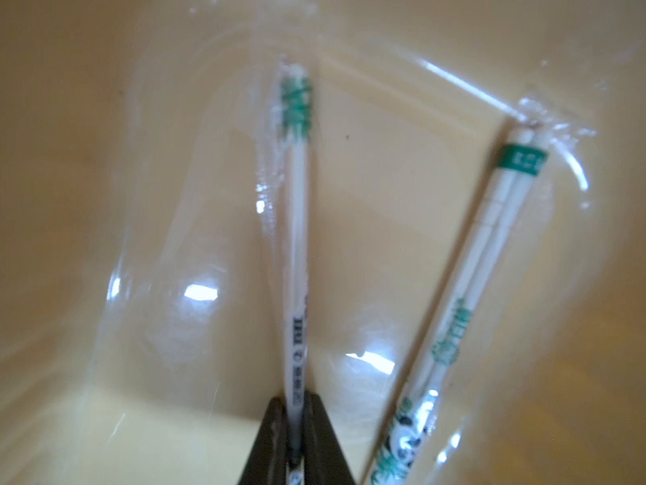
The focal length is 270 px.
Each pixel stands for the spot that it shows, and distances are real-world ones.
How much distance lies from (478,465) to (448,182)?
4.01 inches

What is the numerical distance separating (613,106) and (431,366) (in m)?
0.085

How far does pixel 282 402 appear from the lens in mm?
86

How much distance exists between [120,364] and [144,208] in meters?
0.049

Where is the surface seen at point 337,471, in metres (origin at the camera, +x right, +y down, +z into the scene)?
(0.003, 0.048, 0.061)

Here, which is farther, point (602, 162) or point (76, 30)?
point (602, 162)

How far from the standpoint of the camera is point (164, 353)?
8.2 cm

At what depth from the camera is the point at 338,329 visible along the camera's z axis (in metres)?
0.087

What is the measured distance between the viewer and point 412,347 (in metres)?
0.092

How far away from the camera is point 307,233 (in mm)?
78

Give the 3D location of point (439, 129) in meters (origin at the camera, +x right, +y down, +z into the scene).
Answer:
(0.031, -0.028, 0.077)

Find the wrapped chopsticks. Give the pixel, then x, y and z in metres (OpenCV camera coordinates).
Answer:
(296, 235), at (-0.008, -0.002, 0.078)

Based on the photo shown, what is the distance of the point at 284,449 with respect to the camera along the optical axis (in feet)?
0.220

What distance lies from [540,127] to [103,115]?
0.115 meters

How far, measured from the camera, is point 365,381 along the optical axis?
9.3 centimetres

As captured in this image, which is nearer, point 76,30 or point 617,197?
point 76,30

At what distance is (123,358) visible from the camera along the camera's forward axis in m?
0.081
